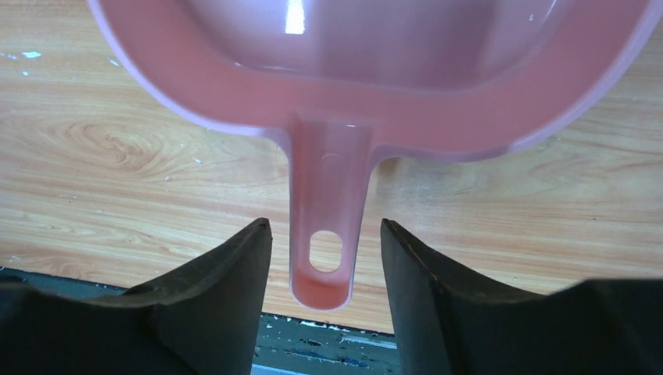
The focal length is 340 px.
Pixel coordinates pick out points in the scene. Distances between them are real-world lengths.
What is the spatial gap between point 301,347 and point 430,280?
0.861 ft

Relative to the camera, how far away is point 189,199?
0.623ft

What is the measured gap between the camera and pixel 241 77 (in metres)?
0.120

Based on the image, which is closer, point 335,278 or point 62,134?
point 335,278

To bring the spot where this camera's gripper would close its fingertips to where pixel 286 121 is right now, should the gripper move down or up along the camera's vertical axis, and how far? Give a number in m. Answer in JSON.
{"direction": "up", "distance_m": 0.038}

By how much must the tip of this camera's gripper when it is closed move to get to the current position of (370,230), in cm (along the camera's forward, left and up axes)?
(3.0, -2.9, -0.6)

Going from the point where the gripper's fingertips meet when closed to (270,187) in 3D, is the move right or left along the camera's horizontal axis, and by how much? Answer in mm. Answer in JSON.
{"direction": "left", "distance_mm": 24}

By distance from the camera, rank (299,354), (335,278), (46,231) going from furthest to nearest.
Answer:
(299,354)
(46,231)
(335,278)

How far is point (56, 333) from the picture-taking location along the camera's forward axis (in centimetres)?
3.8

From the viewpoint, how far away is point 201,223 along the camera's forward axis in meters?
0.204

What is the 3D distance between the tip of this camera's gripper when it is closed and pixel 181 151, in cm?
7.6

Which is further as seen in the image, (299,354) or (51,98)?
(299,354)

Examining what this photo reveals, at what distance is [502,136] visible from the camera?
0.306 feet

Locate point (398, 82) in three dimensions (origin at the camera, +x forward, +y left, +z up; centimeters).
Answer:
(11.9, -2.5, 3.7)

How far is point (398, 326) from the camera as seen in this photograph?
11.9cm

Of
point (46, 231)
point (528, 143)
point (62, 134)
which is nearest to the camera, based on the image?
point (528, 143)

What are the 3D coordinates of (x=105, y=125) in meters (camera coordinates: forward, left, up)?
(0.161, 0.108, 0.029)

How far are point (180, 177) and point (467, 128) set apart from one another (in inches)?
5.67

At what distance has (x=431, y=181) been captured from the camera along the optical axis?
0.149m

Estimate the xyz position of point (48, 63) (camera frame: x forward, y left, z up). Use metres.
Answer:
(0.142, 0.120, 0.052)

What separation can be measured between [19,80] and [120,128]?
0.150 ft

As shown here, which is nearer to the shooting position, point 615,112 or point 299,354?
point 615,112

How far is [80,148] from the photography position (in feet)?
0.578

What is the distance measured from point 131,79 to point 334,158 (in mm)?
96

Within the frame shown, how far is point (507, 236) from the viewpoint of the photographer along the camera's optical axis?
164mm

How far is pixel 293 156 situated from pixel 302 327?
0.214 meters
